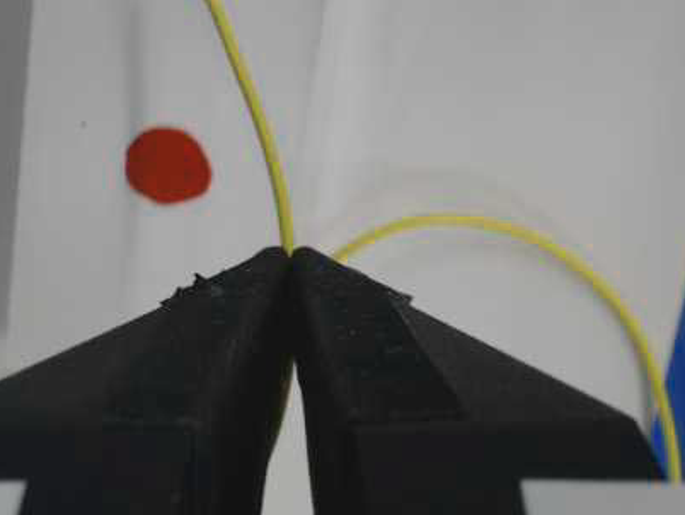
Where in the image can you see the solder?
(236,58)

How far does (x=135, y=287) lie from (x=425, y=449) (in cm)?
15.0

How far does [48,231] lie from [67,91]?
0.093 ft

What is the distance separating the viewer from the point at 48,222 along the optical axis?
212 mm

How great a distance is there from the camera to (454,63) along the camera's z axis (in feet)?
0.755

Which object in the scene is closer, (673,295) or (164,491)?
(164,491)

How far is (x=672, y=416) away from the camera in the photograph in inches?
10.12

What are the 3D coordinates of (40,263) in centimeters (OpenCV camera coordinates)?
(-6.1, 0.1, 21.4)

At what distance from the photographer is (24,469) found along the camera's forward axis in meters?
0.070

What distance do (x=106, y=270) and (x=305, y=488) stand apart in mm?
75

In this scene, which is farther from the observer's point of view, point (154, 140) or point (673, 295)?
point (673, 295)

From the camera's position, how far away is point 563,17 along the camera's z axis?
0.229 m

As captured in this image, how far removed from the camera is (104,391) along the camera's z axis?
0.083 m

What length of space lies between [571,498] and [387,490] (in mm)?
12

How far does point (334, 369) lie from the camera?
0.097 m

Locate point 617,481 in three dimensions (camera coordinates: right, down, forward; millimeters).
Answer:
(18, 15, 72)

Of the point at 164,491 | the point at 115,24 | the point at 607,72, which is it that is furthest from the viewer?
the point at 607,72

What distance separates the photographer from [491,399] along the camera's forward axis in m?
0.085
